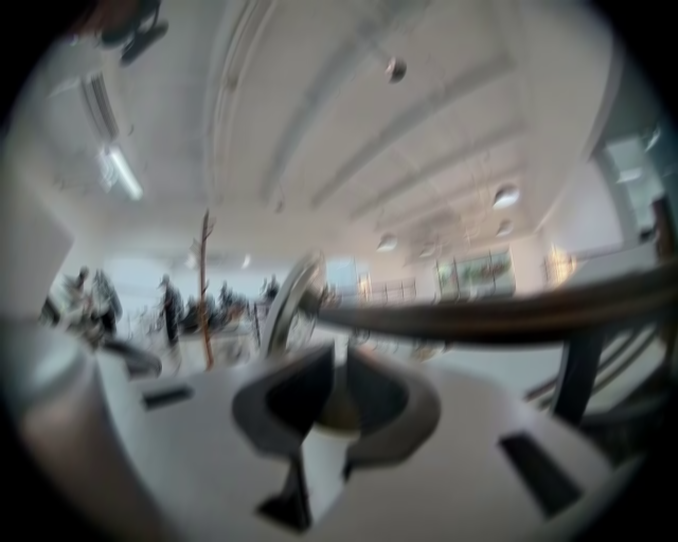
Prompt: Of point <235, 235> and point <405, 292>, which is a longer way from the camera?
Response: point <405, 292>

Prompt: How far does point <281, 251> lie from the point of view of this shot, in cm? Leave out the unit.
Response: 416

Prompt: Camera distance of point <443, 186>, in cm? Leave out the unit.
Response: 382

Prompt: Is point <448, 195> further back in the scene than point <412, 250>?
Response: No

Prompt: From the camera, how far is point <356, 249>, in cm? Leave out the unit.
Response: 543

